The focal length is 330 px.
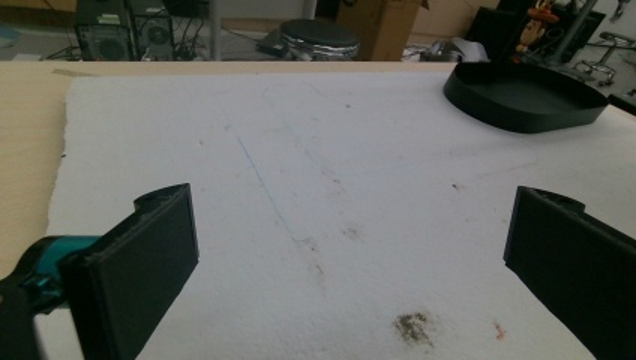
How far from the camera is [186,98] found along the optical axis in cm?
35.6

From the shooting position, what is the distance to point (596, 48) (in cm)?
320.1

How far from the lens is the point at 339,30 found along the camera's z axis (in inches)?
53.28

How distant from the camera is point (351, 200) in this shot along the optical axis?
27.2 centimetres

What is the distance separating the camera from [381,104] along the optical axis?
0.430 m

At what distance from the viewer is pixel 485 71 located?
0.556 meters

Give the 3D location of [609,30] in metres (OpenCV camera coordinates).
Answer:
(2.785, -1.429, 3.097)

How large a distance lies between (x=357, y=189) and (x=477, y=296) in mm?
121

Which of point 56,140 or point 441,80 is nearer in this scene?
point 56,140

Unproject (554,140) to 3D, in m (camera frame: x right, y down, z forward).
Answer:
(0.318, -0.054, 0.436)

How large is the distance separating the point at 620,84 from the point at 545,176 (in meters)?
3.918

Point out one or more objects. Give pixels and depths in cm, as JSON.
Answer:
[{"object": "small brown stain", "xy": [411, 327], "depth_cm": 19.1}]

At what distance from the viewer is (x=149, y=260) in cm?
6.6

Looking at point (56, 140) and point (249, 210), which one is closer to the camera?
point (249, 210)

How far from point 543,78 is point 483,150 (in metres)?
0.327

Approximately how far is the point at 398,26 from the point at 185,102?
7.124 ft

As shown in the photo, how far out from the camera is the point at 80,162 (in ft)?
0.814

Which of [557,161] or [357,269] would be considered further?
[557,161]
